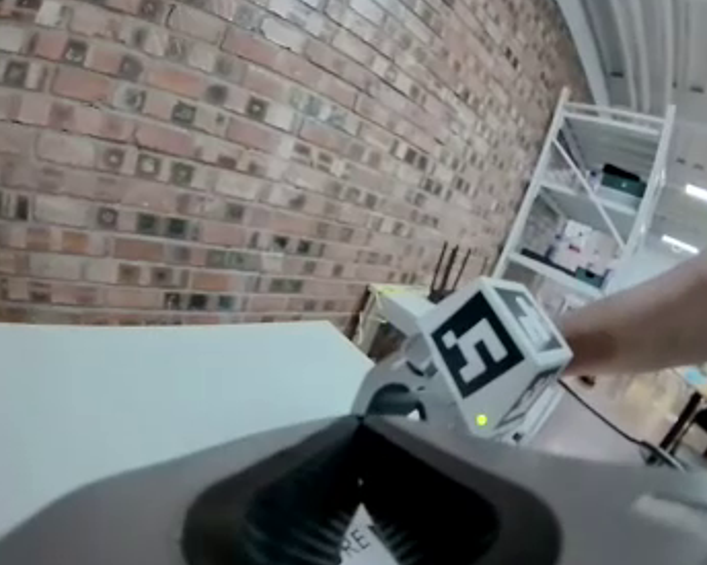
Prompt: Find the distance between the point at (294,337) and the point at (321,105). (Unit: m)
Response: 0.583 metres

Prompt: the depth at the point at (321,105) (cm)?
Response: 72.4 centimetres

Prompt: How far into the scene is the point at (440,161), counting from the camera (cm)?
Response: 113.4 centimetres

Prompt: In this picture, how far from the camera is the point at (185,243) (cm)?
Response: 64.7 centimetres

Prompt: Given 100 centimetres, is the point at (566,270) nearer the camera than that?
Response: no

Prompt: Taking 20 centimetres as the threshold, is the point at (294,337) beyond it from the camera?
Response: yes

